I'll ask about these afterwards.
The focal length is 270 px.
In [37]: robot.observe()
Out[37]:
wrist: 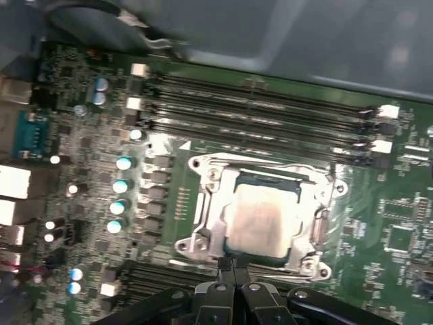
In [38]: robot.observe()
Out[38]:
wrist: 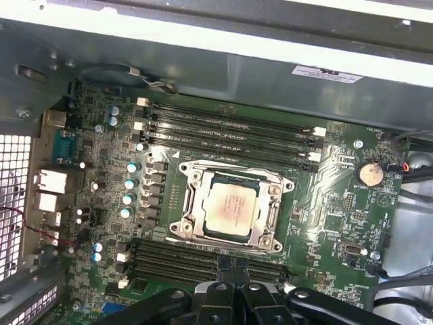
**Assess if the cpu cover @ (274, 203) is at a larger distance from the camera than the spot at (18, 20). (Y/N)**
Y

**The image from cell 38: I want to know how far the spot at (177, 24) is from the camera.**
about 0.087 metres

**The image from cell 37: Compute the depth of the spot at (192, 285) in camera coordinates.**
about 0.175 metres

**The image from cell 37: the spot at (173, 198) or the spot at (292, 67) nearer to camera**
the spot at (292, 67)

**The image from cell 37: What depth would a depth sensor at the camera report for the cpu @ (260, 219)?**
about 0.168 metres

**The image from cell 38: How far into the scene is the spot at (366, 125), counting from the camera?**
about 0.231 metres

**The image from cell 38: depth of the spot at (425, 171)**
about 0.238 metres

